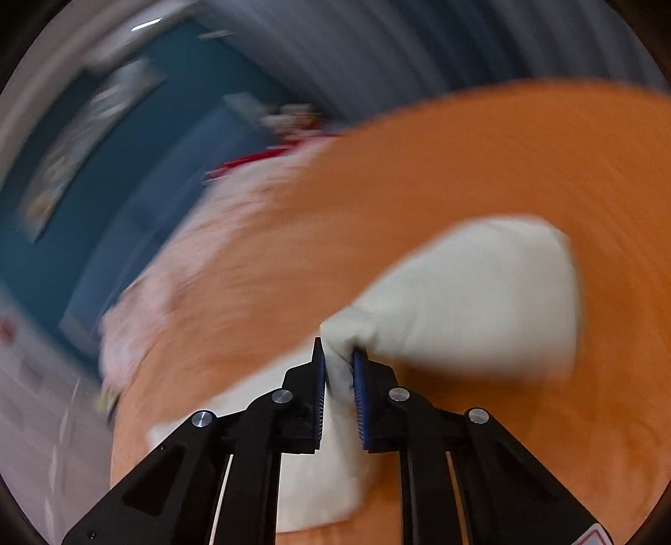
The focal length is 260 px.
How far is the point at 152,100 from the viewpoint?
3.564ft

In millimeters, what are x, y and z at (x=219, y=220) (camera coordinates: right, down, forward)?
(-534, -276, 1068)

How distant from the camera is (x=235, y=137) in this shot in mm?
1365

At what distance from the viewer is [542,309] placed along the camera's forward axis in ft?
0.37

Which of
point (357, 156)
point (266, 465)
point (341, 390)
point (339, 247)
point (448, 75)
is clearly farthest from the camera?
point (448, 75)

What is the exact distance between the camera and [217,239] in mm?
1053

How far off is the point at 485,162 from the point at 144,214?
5.548 feet

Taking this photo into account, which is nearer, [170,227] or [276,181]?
[276,181]

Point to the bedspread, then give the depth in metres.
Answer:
(461, 159), 0.298 metres

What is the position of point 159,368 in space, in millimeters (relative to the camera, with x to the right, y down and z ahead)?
(-548, 266, 631)

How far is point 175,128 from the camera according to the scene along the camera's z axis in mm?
1227

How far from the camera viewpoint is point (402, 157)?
0.41 m

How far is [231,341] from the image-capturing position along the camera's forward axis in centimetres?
39.8

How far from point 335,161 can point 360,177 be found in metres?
0.25

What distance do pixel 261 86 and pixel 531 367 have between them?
83.55 inches

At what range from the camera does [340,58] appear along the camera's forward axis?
1.04 meters

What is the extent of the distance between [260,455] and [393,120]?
776 mm

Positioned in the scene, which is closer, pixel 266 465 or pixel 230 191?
pixel 266 465
